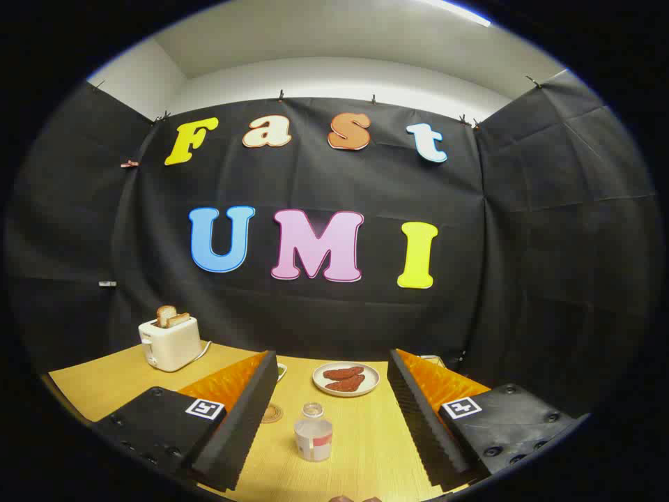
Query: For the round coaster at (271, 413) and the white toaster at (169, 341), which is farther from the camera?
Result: The white toaster.
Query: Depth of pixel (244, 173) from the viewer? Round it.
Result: 35 inches.
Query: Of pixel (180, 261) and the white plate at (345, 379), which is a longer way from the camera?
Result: Pixel (180, 261).
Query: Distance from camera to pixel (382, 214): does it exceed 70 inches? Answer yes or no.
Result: No.
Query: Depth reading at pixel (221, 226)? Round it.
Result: 34 inches.
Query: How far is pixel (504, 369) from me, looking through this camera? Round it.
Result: 24 inches.
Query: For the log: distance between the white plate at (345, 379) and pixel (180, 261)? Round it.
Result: 34 inches.
